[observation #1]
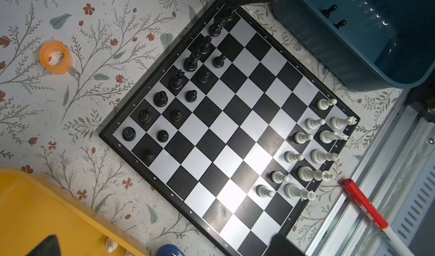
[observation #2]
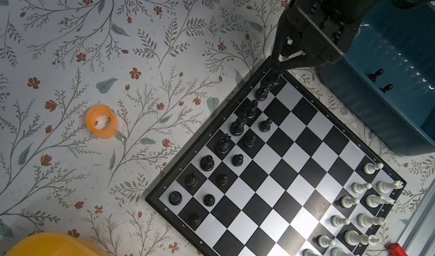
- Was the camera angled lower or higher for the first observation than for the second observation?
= lower
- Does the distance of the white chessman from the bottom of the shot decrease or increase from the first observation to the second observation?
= decrease
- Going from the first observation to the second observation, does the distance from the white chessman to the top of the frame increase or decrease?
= increase
